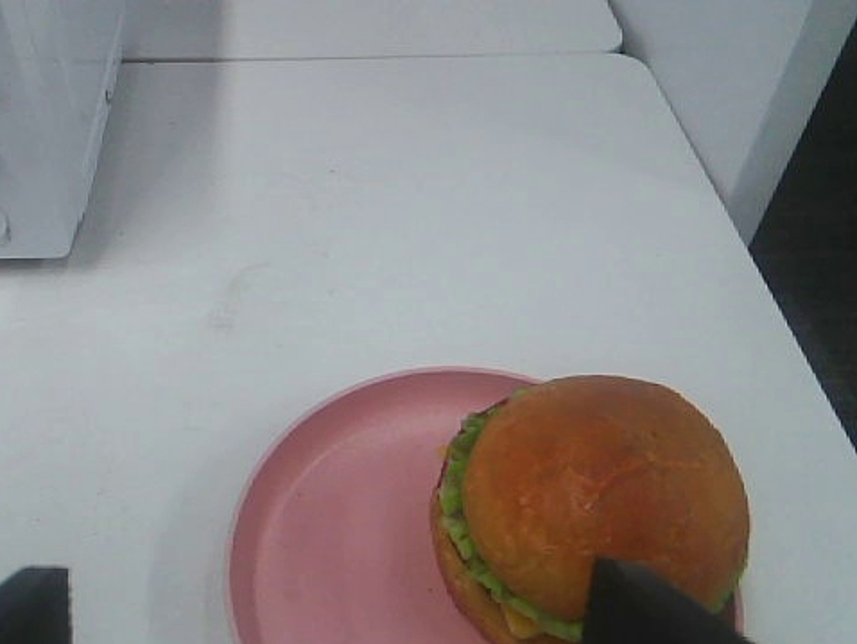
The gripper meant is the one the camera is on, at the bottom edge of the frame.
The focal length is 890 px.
the burger distance (gripper tips): 21.0 cm
the plate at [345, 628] offset from fingertips along pointing direction: 21.5 cm
the plate lateral offset from jaws: Right by 1.2 cm
